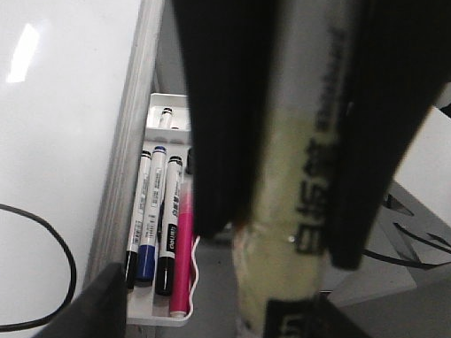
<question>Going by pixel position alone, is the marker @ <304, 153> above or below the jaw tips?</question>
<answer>Above.</answer>
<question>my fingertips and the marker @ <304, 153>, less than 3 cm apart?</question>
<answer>No.</answer>
